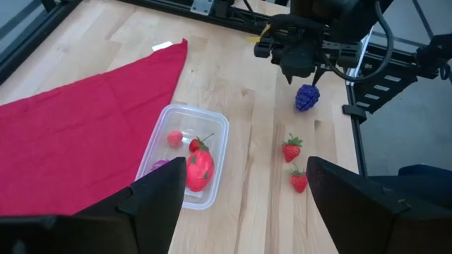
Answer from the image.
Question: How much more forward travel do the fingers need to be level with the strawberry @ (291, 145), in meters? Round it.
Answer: About 0.30 meters.

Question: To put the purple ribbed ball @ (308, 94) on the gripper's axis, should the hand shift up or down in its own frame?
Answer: The gripper should go down.

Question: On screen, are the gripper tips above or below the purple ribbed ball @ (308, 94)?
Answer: The gripper tips appear below the purple ribbed ball @ (308, 94) in the frame.

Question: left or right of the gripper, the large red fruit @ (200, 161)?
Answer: Going by the photo, left.

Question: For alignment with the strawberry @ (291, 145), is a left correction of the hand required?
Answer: no

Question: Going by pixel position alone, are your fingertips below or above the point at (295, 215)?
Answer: In the 2D image, the fingertips are above the point at (295, 215).

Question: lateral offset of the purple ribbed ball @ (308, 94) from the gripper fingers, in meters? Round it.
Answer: Estimate: 0.16 meters to the right.

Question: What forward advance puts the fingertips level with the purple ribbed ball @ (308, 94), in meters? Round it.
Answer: Something like 0.40 meters.

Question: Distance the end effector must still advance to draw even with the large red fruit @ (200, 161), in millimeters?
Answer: That'd be 231 millimeters.

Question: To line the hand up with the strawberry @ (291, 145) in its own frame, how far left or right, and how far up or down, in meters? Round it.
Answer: To center the strawberry @ (291, 145) on the tool axis, the gripper moves 0.11 meters to the right and 0.12 meters down.

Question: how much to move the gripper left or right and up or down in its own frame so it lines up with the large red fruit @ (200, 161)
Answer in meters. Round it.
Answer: It's 0.06 meters to the left and 0.12 meters down.

